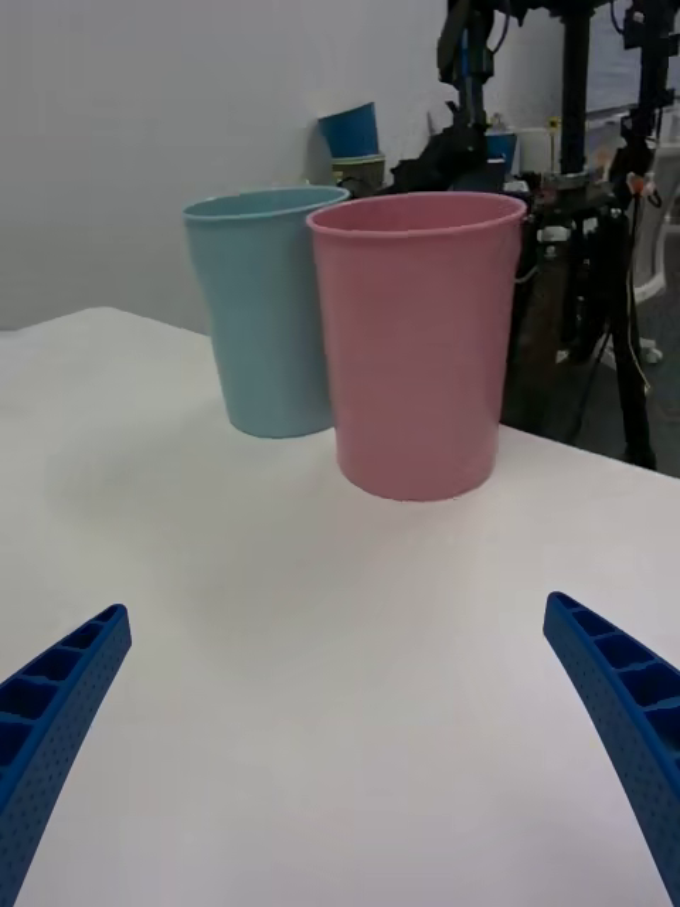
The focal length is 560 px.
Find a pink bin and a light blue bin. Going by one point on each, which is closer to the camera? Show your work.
Pink bin: pixel (415, 355), depth ≈ 40.3 cm
Light blue bin: pixel (269, 326), depth ≈ 51.9 cm
Compare the depths: 40.3 < 51.9
Answer: pink bin
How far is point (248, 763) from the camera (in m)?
0.30
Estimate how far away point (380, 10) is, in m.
2.00
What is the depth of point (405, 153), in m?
2.34
